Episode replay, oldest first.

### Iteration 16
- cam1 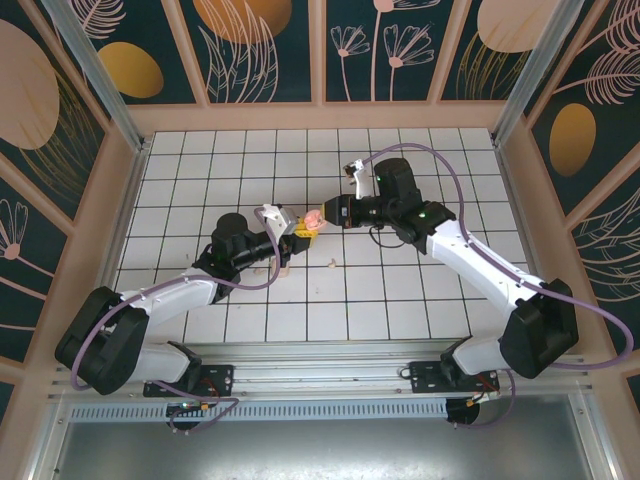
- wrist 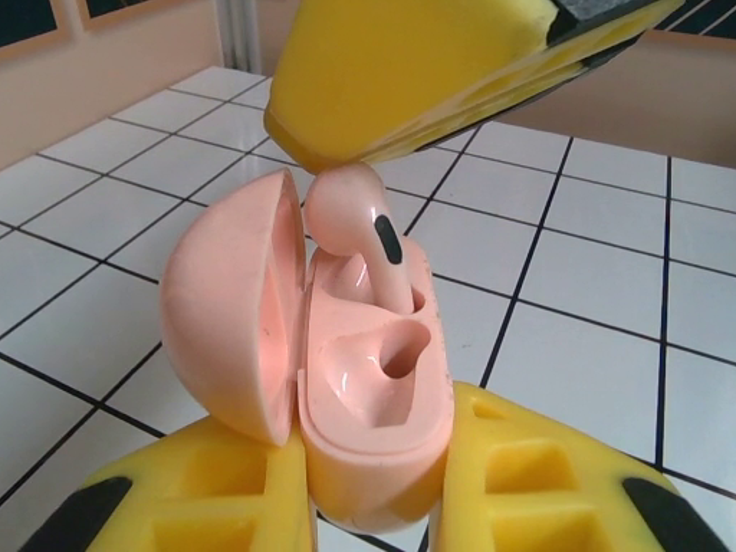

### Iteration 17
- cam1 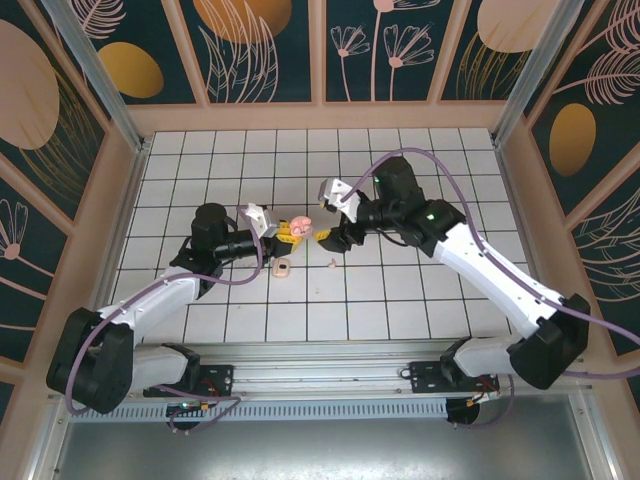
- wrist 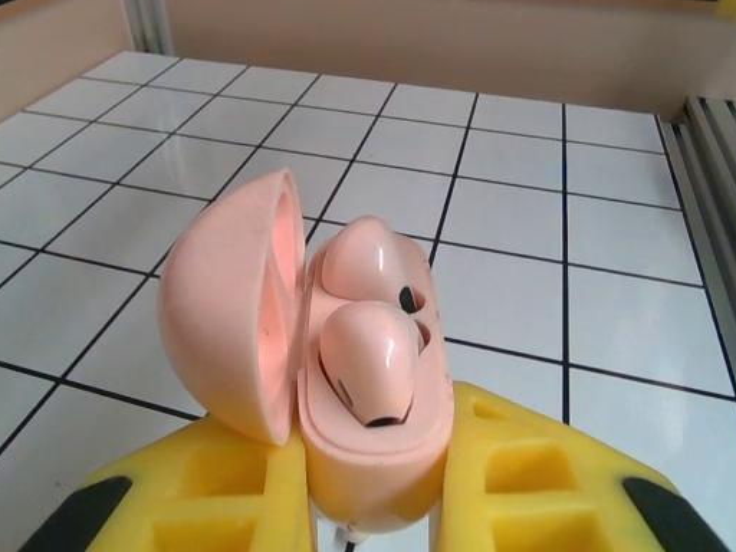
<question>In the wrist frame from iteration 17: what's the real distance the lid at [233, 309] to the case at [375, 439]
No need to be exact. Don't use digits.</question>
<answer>Two centimetres</answer>
